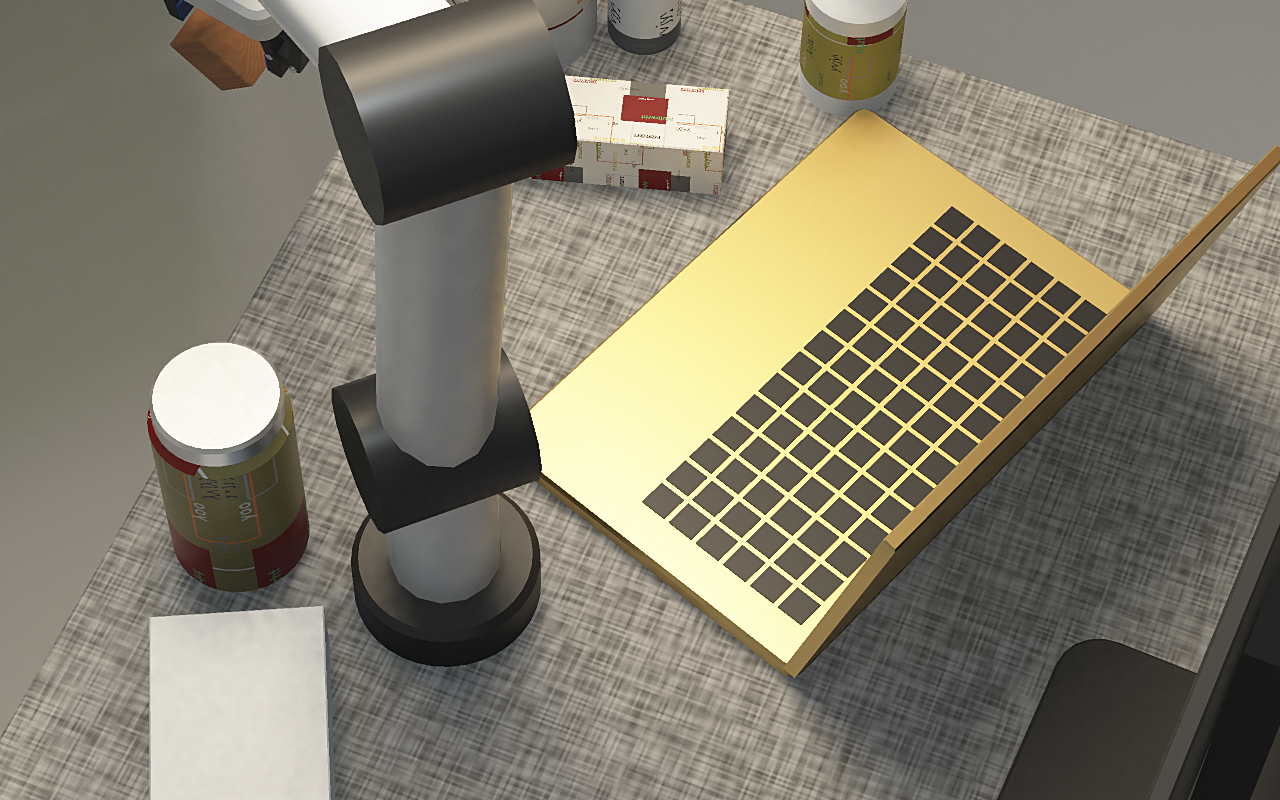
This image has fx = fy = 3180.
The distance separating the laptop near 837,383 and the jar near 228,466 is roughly 0.4 m.
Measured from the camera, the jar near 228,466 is 1.6 m away.
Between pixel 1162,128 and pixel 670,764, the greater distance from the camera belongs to pixel 1162,128.
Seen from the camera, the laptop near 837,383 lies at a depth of 1.7 m.
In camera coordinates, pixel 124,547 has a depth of 1.7 m.
